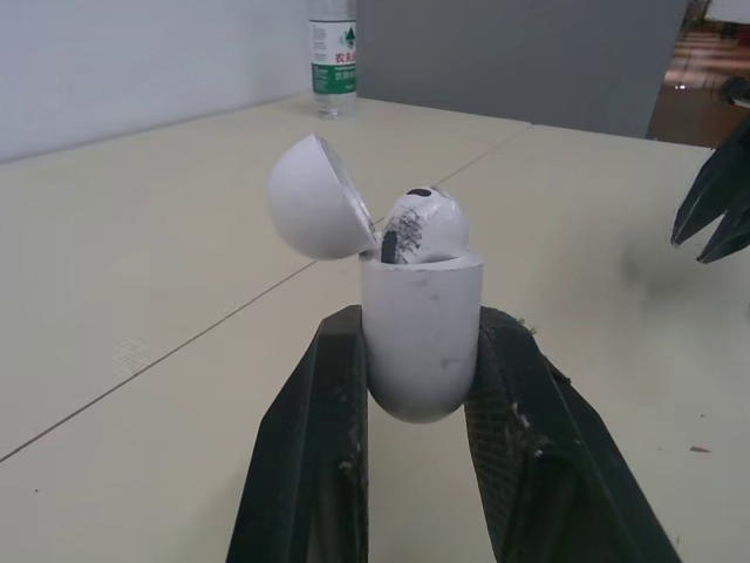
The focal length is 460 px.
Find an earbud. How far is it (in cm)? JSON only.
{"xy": [425, 231], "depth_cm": 7.2}
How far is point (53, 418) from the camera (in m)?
0.20
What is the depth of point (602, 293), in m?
0.28
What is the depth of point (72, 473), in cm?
17.8
